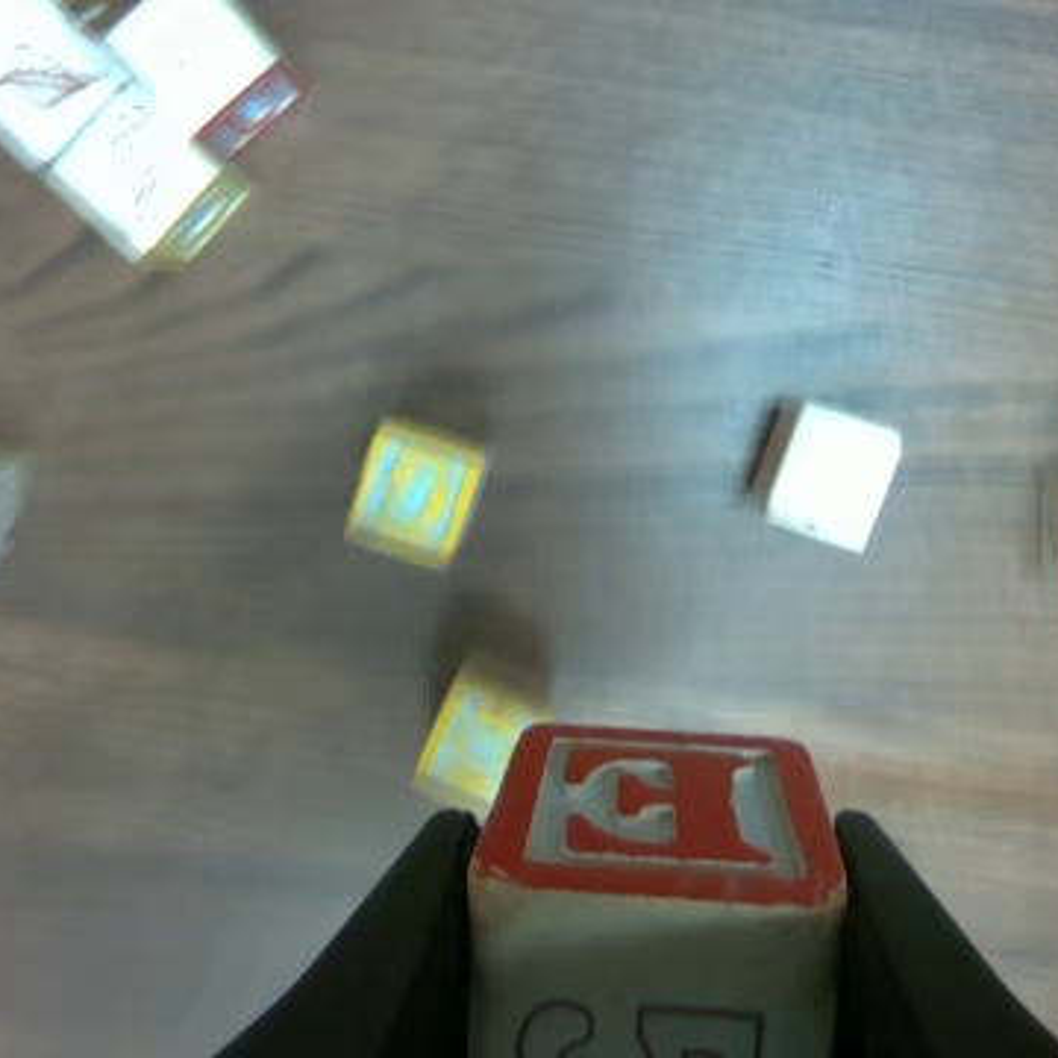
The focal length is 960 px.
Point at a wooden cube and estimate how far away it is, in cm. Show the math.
Location: (656, 868)
Endpoints: (471, 888), (844, 892)
Span in the image = √((844 - 471)² + (892 - 888)²) = 373 px
Physical span ≈ 3.0 cm
Depth = focal length × physical span / span in the image = 960 × 3.0 / 373 = 7.7 cm
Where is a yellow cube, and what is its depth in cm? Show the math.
Location: (421, 483)
Endpoints: (395, 556), (436, 434)
Span in the image = √((436 - 395)² + (556 - 434)²) = 129 px
Physical span ≈ 3.5 cm
Depth = focal length × physical span / span in the image = 960 × 3.5 / 129 = 26.0 cm
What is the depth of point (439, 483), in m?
0.256
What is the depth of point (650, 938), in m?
0.076
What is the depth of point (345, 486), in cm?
28.5
